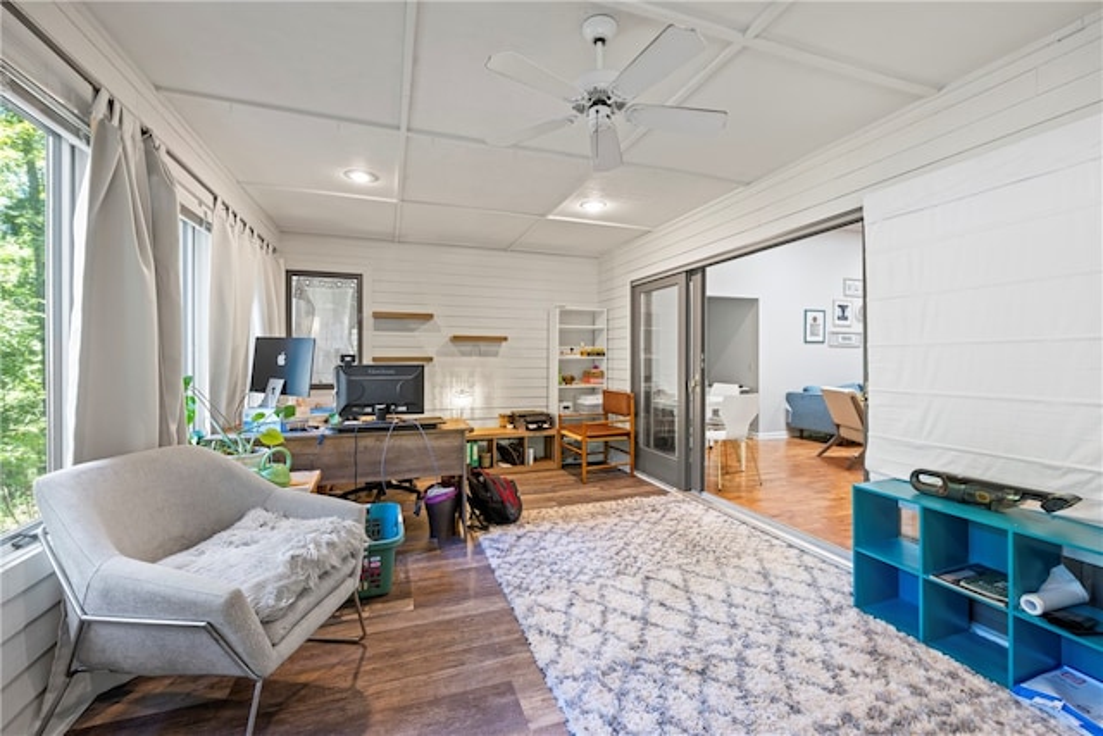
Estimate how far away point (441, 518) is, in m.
3.21
